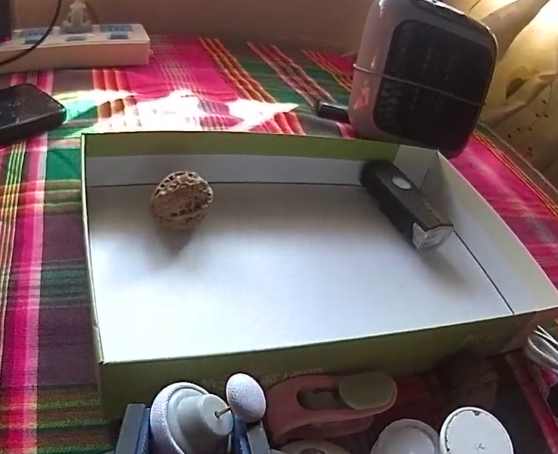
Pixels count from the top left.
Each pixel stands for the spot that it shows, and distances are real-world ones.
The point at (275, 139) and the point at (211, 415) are 18.8 centimetres apart.
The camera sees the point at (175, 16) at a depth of 52.8 centimetres.
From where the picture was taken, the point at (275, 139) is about 26.4 centimetres away.
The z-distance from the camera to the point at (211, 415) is 10.4 centimetres.
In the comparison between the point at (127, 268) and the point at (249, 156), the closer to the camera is the point at (127, 268).
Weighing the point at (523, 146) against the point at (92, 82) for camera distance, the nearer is the point at (92, 82).
